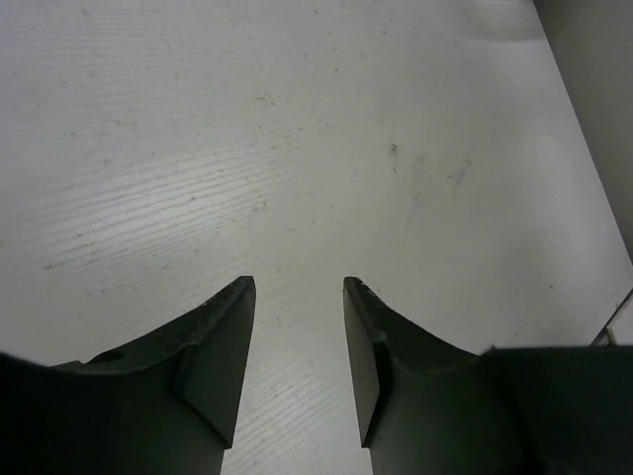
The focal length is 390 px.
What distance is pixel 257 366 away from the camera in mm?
216

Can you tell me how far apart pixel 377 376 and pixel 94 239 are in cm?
15.6

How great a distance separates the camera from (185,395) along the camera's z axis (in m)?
0.078

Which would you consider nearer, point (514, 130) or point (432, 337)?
point (432, 337)

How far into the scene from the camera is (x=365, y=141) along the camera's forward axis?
0.295 meters

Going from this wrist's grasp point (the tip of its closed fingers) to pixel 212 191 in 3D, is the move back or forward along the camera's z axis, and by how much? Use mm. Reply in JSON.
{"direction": "forward", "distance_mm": 71}

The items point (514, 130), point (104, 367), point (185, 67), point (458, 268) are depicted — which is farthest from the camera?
point (514, 130)

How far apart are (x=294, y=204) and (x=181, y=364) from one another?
0.591 feet

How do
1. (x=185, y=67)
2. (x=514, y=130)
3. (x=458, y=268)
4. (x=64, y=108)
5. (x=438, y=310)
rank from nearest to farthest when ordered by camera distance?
(x=64, y=108), (x=185, y=67), (x=438, y=310), (x=458, y=268), (x=514, y=130)

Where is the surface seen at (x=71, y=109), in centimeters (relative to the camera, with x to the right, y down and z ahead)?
(-11.8, -6.6, 19.0)

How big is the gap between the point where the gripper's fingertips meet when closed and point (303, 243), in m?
0.099

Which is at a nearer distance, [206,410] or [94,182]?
[206,410]

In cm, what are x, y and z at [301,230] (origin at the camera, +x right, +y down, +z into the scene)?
(-0.5, -0.8, 24.9)

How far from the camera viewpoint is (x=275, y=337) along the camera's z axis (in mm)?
225

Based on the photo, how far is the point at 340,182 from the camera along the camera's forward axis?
274mm

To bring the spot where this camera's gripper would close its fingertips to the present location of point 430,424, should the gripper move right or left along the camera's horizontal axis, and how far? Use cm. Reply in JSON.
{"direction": "right", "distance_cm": 2.2}

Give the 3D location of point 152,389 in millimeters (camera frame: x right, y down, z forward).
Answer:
(-26, 24, 63)

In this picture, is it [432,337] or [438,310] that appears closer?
[432,337]

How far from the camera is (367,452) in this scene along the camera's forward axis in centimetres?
24.5

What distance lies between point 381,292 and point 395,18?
0.250 metres

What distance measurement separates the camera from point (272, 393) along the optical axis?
218 millimetres

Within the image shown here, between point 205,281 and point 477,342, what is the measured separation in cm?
23.5

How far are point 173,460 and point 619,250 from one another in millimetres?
626

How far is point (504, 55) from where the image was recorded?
0.445 metres

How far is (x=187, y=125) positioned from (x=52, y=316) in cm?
12.1

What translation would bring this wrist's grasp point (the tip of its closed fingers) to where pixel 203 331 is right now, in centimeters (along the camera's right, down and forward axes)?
(-2.1, 0.5, -5.6)

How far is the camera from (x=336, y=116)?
28.4cm
